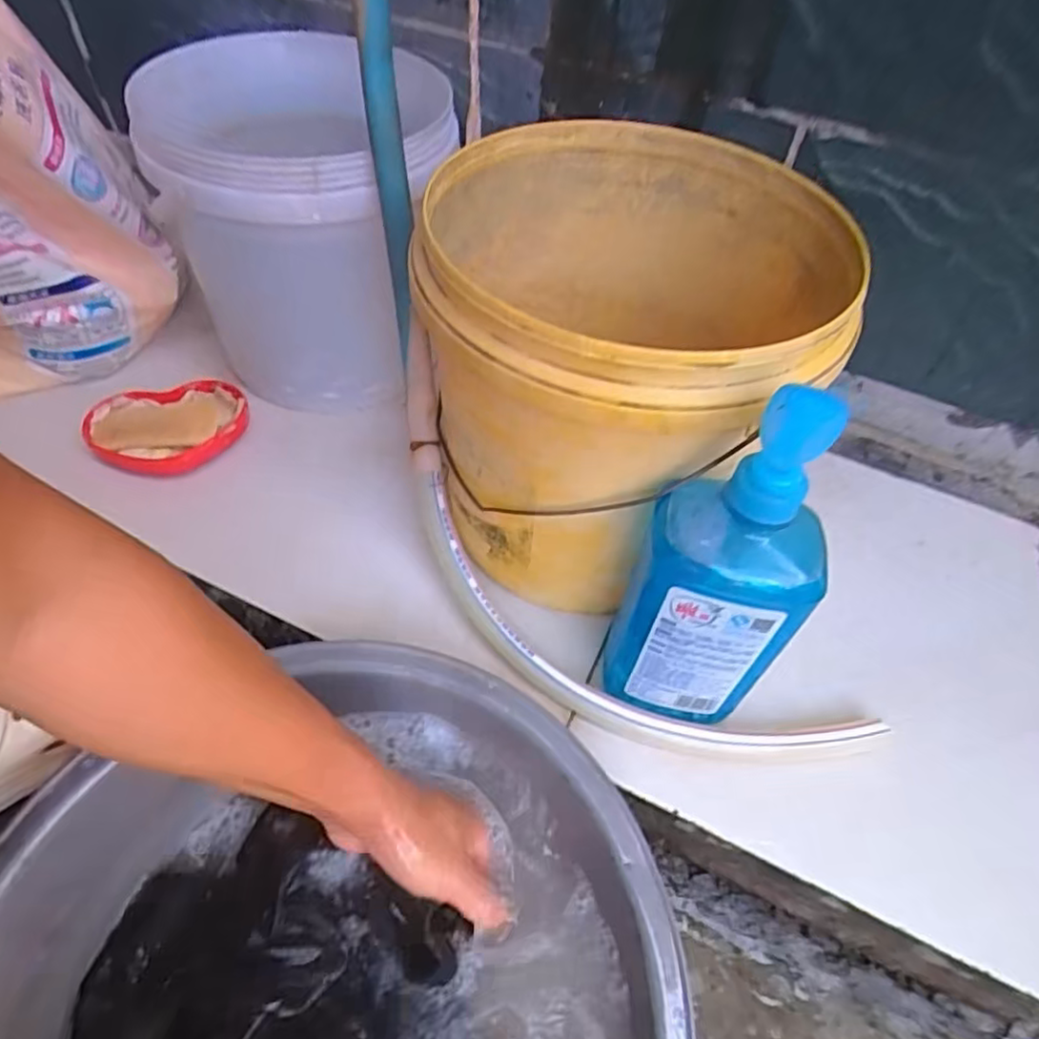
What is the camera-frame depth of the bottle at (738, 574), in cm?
37.5
